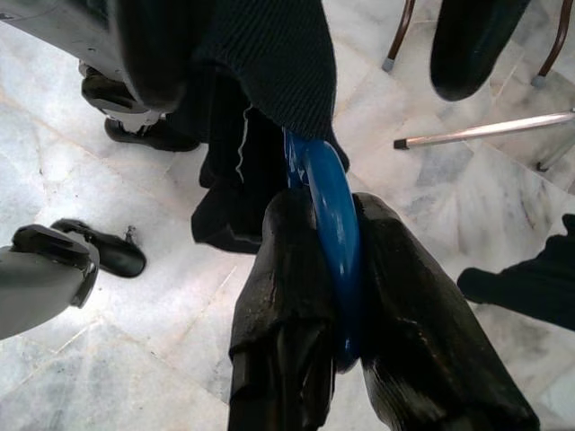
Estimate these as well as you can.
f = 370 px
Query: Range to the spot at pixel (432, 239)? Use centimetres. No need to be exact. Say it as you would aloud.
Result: Ninety-one centimetres.
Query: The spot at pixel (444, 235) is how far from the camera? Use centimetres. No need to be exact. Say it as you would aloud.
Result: Ninety-two centimetres.
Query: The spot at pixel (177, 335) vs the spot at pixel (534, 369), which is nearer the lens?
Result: The spot at pixel (177, 335).
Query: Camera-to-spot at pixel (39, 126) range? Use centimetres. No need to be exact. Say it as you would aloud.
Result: Seventy-one centimetres.
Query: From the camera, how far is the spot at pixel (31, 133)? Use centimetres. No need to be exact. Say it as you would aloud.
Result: Seventy-one centimetres.
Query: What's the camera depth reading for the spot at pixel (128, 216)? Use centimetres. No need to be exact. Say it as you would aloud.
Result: Seventy-four centimetres.
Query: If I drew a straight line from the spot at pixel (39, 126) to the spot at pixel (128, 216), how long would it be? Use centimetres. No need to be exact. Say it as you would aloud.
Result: Twenty-five centimetres.
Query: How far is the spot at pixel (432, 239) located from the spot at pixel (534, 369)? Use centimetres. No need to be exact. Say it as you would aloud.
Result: Forty-five centimetres.
